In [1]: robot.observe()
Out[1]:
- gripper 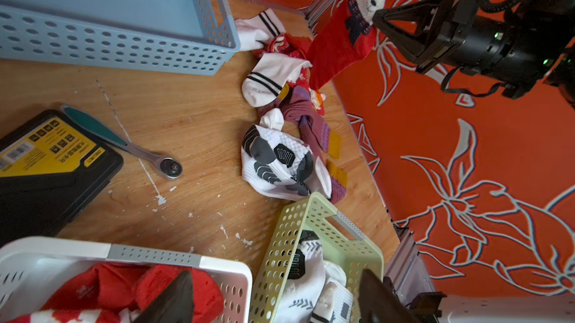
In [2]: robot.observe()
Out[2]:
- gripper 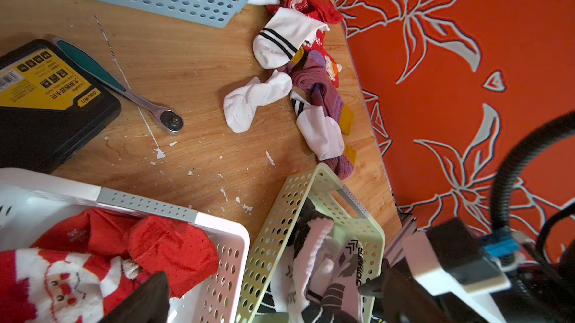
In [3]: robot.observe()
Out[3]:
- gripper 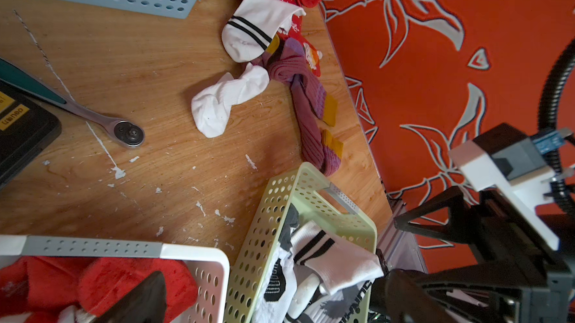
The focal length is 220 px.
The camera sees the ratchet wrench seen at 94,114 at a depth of 22.8 cm.
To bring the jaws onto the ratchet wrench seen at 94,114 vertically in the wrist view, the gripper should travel 2.3 cm up.
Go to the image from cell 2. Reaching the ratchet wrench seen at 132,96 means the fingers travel 17.3 cm to the left, 3.1 cm up and 20.5 cm forward.
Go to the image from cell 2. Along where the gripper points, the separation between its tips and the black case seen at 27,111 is 13.1 cm.
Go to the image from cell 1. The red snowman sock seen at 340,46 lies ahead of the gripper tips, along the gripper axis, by 35.7 cm.
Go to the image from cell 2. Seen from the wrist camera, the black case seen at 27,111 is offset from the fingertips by 22.4 cm to the left.
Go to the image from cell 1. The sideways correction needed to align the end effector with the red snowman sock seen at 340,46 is 11.5 cm to the right.
